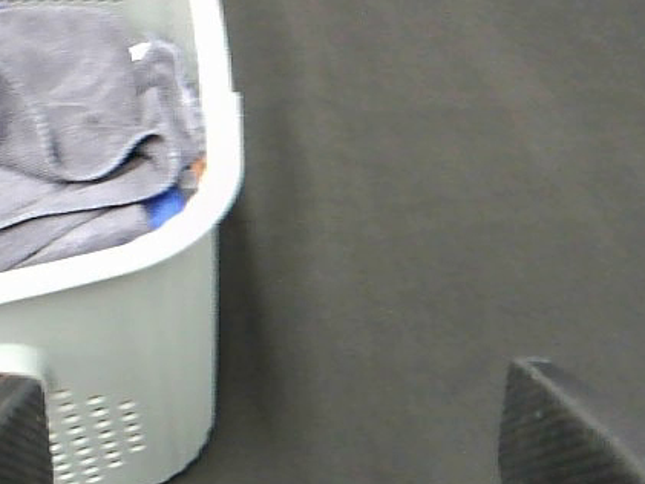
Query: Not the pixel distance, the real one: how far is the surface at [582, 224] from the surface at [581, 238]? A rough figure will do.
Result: 1 centimeter
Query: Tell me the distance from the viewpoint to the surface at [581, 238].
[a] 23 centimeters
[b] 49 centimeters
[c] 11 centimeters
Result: [b] 49 centimeters
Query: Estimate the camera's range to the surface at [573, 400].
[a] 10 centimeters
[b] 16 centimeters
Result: [a] 10 centimeters
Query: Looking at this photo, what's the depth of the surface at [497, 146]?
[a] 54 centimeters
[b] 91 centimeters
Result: [a] 54 centimeters
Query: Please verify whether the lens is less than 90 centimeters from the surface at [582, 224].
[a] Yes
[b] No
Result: [a] Yes
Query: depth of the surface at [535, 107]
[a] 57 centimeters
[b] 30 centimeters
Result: [a] 57 centimeters
